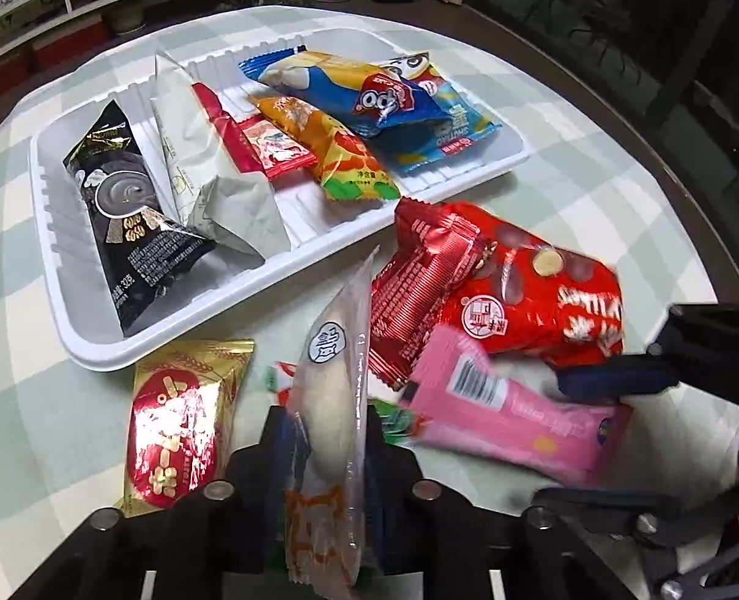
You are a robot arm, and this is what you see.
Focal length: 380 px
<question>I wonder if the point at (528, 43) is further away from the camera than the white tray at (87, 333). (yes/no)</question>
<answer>Yes.</answer>
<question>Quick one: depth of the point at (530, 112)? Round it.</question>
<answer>30 cm.</answer>
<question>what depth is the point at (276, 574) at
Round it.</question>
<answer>11 cm.</answer>
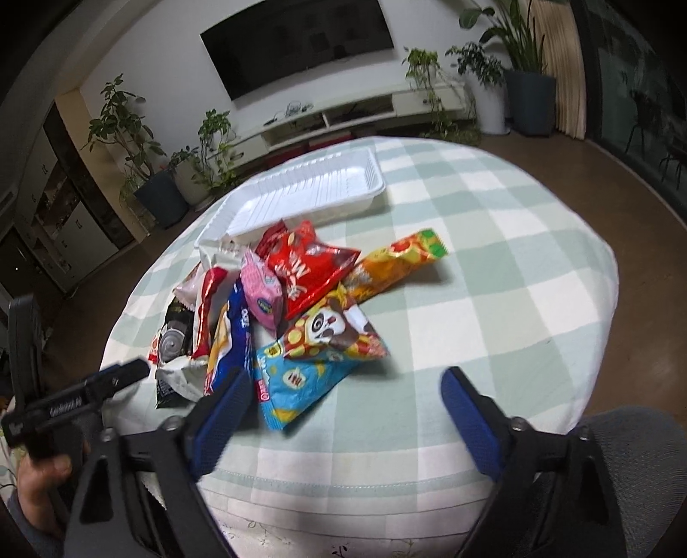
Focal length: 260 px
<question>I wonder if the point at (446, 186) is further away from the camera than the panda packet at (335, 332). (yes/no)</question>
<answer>Yes.</answer>
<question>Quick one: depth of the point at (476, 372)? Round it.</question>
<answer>15 cm.</answer>
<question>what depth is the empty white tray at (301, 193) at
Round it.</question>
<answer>40 cm.</answer>
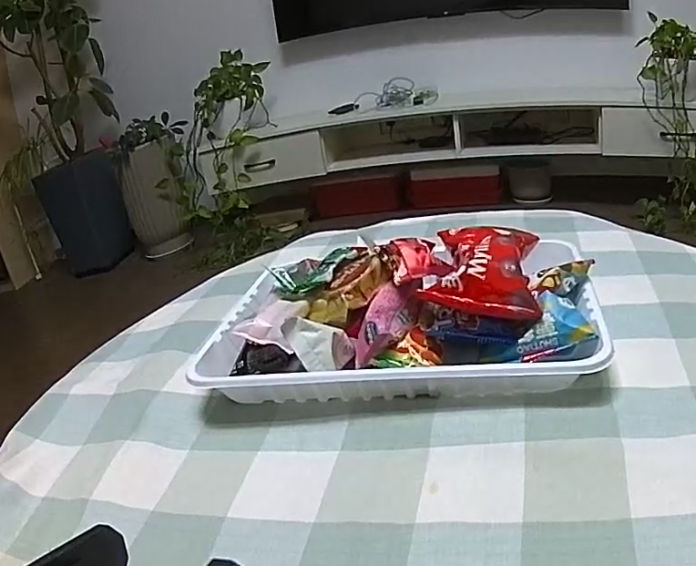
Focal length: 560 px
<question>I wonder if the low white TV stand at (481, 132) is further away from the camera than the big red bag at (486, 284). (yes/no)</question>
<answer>Yes.</answer>
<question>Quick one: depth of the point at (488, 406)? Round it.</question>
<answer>32 cm.</answer>
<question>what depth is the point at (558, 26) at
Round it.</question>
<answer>187 cm.</answer>
